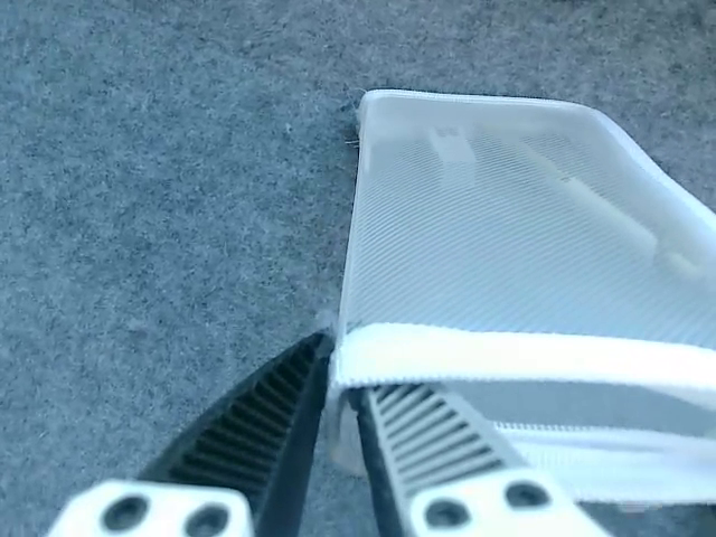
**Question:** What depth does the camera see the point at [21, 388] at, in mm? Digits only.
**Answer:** 269

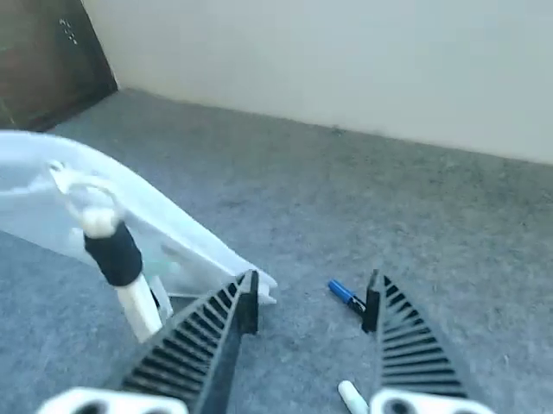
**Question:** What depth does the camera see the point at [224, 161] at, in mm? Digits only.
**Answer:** 515

